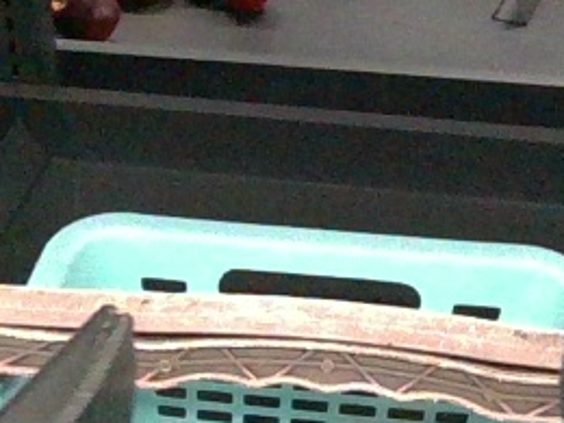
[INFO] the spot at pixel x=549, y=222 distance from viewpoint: 80.7 cm
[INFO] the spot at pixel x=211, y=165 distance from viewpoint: 85.0 cm
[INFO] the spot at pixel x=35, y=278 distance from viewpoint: 43.0 cm
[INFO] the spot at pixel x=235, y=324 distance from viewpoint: 25.0 cm
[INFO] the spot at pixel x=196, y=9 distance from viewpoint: 121.3 cm
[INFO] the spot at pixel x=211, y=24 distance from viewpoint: 117.0 cm
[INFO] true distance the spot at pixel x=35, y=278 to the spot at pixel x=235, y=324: 21.0 cm
